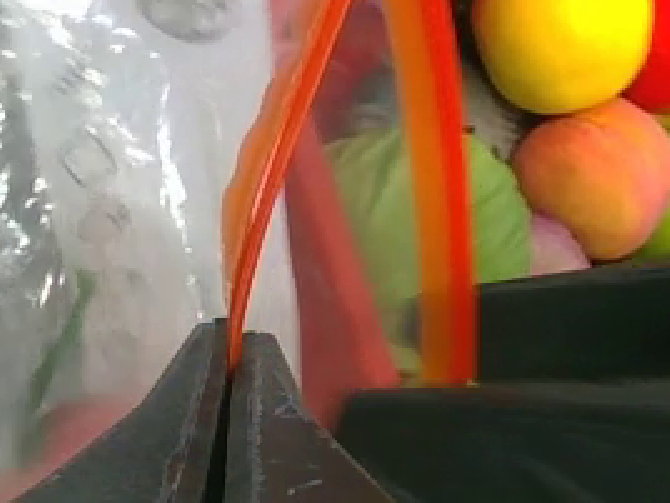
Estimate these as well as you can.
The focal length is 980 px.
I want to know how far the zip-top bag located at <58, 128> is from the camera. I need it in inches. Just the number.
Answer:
14.1
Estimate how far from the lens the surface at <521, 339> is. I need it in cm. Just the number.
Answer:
22.1
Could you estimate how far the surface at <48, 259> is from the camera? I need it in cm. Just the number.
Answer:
35.3
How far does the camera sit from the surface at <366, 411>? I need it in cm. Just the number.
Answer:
16.9
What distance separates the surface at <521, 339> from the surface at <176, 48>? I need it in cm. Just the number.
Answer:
22.6
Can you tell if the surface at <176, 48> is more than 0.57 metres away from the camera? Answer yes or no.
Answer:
No.
